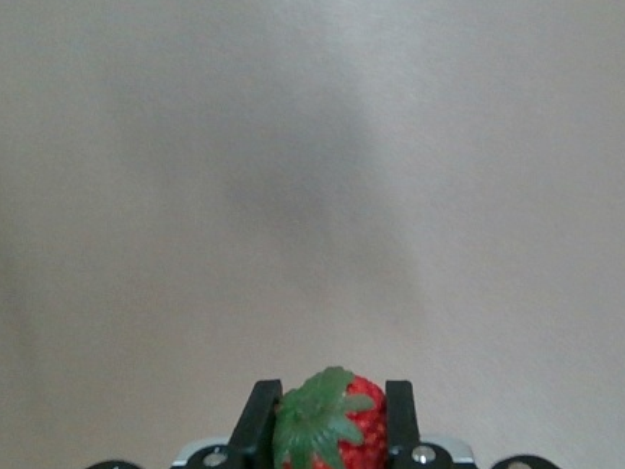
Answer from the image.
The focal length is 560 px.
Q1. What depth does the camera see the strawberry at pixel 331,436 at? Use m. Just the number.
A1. 0.137

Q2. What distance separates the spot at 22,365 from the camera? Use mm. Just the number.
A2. 297

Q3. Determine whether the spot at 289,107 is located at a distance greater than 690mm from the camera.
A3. nope

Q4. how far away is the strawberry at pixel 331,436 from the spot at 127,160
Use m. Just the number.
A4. 0.211

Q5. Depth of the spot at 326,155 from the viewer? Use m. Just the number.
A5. 0.285

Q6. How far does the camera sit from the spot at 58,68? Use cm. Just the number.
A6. 31.2

